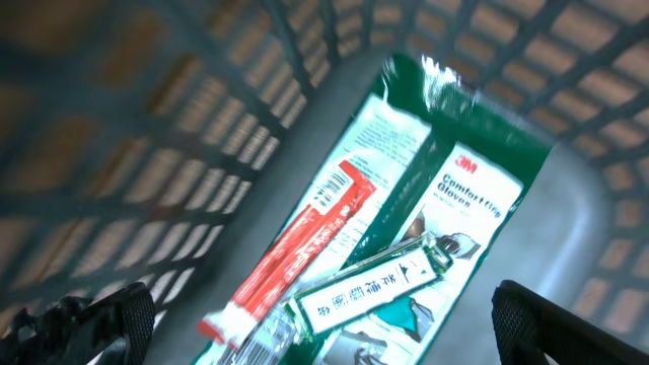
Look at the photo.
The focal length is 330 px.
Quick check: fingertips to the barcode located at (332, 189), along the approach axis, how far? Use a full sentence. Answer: Projected onto the approach axis, the distance from the fingertips to the barcode located at (332, 189) comes to 5.6 in.
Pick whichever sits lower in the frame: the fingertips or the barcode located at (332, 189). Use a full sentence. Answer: The fingertips are lower in the frame.
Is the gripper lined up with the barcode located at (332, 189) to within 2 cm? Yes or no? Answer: no
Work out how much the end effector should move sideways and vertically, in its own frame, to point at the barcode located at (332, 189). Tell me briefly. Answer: Move the gripper 0.2 in right and 1.5 in down.
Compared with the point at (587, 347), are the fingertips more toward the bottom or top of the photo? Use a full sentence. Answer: The fingertips are nearer the top of the photo than the point at (587, 347).
